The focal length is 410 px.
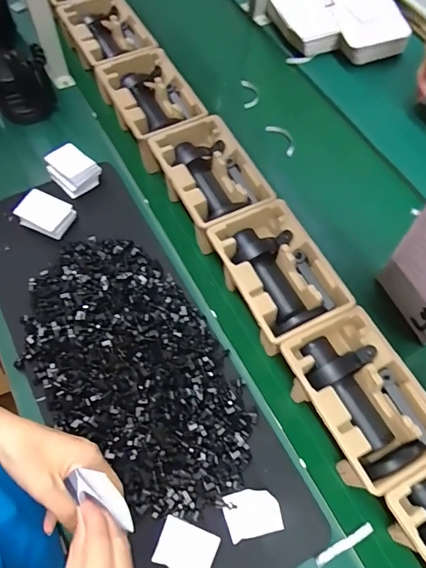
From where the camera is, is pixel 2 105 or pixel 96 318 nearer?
pixel 96 318

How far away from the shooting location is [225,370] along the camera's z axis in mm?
661

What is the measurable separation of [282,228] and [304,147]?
79.8 centimetres

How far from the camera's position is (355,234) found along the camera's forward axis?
145.0 cm

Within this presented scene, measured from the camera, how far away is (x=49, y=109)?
1.001 metres

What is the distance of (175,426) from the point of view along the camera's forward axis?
22.99 inches

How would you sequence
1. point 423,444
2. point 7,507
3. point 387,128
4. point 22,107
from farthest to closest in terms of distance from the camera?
point 387,128, point 22,107, point 423,444, point 7,507

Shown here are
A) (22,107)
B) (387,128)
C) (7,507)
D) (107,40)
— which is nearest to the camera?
(7,507)

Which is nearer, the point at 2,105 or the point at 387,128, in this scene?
the point at 2,105

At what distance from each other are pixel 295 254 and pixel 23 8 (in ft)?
3.516

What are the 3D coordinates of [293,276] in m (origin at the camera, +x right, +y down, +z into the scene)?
(0.131, -0.011, 0.672)

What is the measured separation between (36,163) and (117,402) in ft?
1.849

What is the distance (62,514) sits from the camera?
31.9cm

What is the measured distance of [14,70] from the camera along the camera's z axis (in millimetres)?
865

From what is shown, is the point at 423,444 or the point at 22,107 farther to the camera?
the point at 22,107

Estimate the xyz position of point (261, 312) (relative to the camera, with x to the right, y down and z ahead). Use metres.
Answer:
(0.072, 0.044, 0.613)

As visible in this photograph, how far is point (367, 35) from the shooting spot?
109.9cm

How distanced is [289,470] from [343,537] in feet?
0.368

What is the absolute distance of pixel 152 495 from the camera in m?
0.551

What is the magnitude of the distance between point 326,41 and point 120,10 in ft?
1.626

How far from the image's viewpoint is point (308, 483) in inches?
23.06

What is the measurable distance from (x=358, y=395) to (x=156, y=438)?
29.7 centimetres

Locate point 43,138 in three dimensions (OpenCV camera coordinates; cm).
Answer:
(-38.0, -32.3, 93.3)
